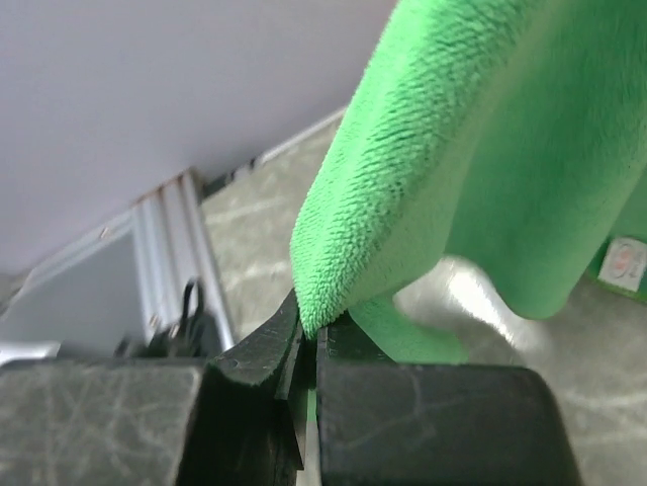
Which has more distance from the camera: the spot at pixel (253, 298) or the spot at pixel (133, 157)? Answer: spot at pixel (133, 157)
Tell me the distance from the camera to the spot at pixel (143, 377). (in centimetres) Leave out the unit. Answer: 3.3
Which of the spot at pixel (188, 326) and the spot at pixel (386, 191) is at the greater distance from the camera? Answer: spot at pixel (188, 326)
What is the distance between the camera and the spot at pixel (108, 15) in centimetres? Leave out the unit. Answer: 34.6
So how far away from us is the spot at pixel (213, 133) in this picture in centimetres? Leave out the unit. Answer: 47.3
Q: distance between the spot at pixel (133, 157) and the spot at pixel (253, 298) in centimetres? Leave out the unit. Answer: 22.9
